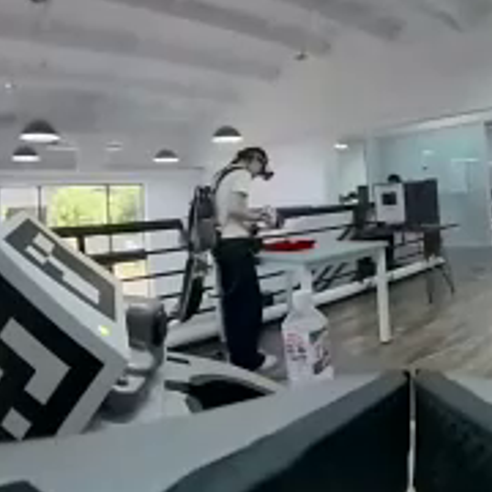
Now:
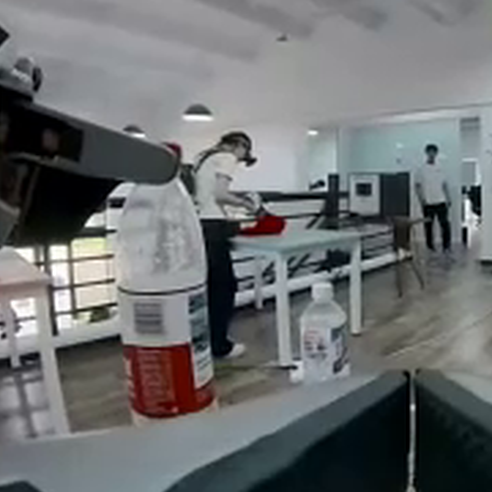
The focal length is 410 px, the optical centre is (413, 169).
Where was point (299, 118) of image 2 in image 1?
[326, 133]
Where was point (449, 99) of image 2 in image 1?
[470, 104]
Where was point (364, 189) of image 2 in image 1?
[390, 199]
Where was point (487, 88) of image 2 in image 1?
out of view
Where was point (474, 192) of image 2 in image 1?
out of view
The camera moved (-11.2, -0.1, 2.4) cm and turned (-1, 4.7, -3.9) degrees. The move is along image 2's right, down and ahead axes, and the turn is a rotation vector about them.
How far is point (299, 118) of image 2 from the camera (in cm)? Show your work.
Same point in image 1: (326, 133)
Lens distortion: small
With the camera's turn undone = (326, 133) rotated by (1, -4.7, 3.9) degrees = (293, 118)
Parallax in x = 293 - 299 = -6 px, too small to triangulate
Depth ~ 588.0 cm
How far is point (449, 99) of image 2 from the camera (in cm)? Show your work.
Same point in image 1: (470, 104)
Lens distortion: small
With the camera's turn undone = (470, 104) rotated by (1, -4.7, 3.9) degrees = (441, 100)
Parallax in x = 441 - 449 = -8 px, too small to triangulate
Depth ~ 552.0 cm
